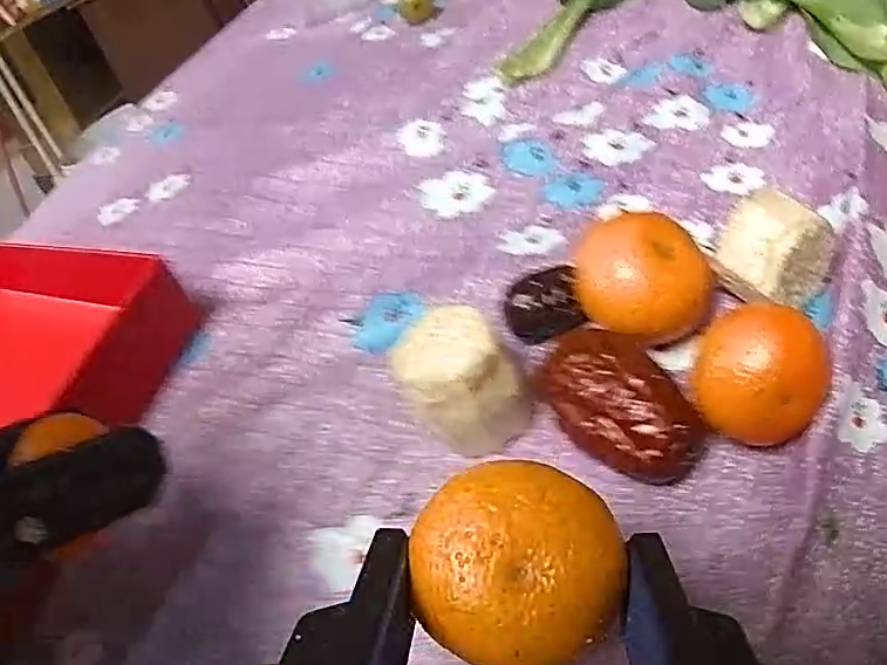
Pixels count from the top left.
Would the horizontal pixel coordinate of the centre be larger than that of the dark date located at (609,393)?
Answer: No
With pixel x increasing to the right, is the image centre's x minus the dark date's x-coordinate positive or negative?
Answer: Negative
